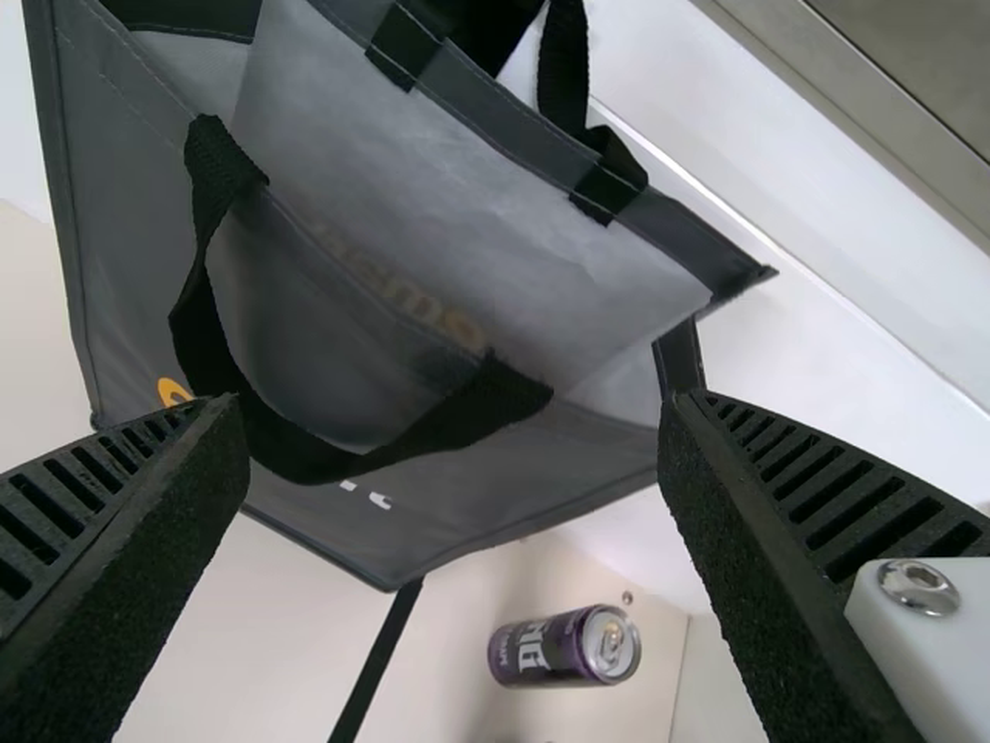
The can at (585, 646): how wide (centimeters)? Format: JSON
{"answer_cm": 5.2}

